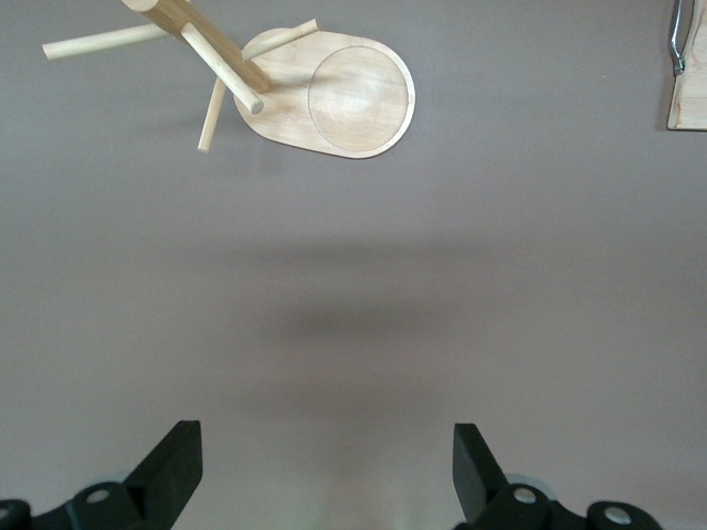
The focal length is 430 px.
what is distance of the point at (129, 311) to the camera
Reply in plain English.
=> The picture puts the point at (129, 311) at a depth of 0.583 m.
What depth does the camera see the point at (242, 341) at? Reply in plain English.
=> In camera coordinates, the point at (242, 341) has a depth of 0.592 m.
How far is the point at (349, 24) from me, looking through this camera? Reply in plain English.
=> From where the picture was taken, the point at (349, 24) is about 0.494 m away.
